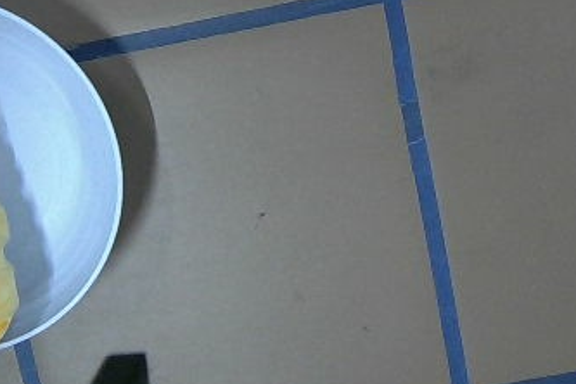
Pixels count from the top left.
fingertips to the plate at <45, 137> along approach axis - 291 mm
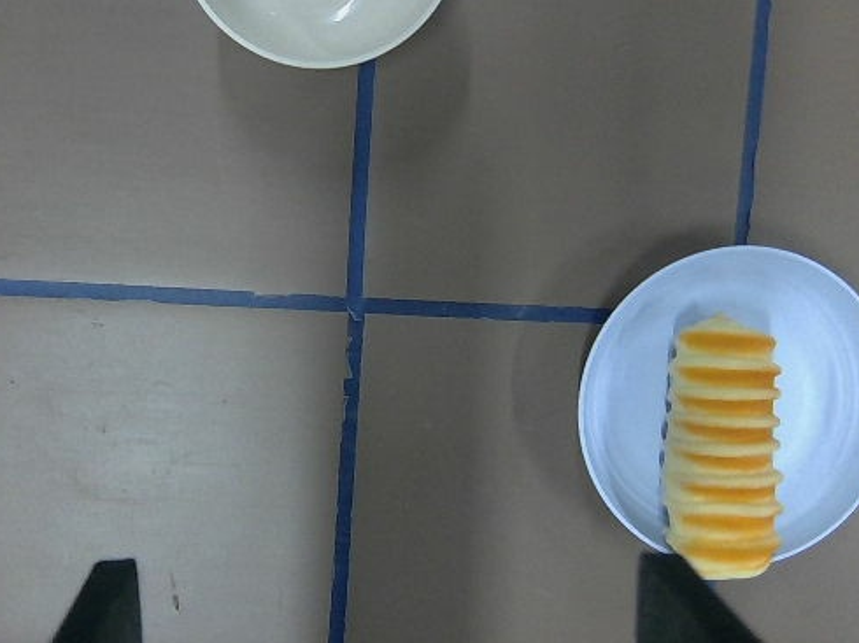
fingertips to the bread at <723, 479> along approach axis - 303 mm
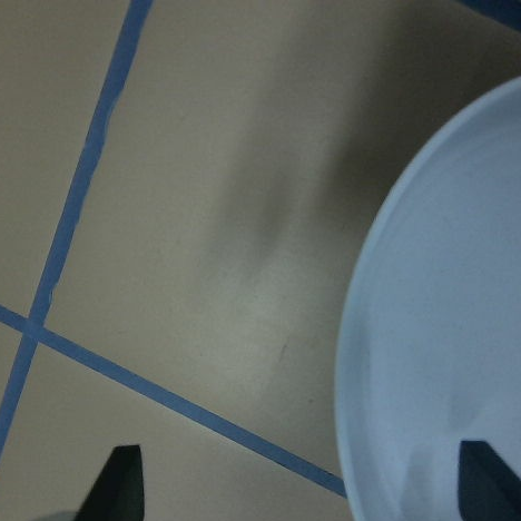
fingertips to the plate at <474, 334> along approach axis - 74 mm
